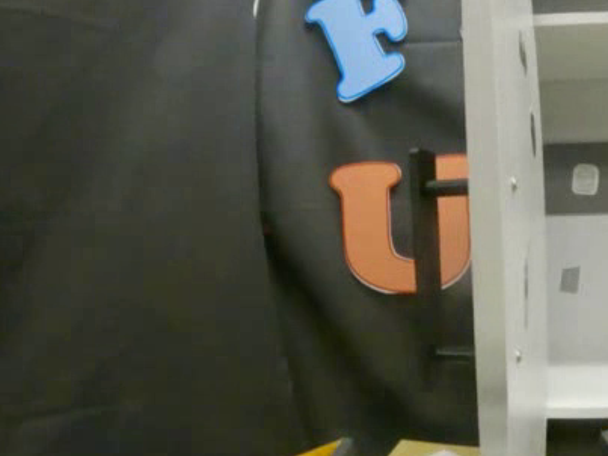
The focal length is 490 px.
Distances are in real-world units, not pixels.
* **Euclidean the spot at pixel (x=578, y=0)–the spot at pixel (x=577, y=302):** 0.52 metres
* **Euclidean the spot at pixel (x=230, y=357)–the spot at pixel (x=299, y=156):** 0.50 metres
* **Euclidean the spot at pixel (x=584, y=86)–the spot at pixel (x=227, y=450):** 1.01 metres
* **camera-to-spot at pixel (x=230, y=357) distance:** 0.95 metres
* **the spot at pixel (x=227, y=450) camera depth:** 0.92 metres
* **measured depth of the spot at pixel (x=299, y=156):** 1.05 metres
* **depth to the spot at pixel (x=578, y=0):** 0.54 metres
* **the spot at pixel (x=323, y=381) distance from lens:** 1.09 metres
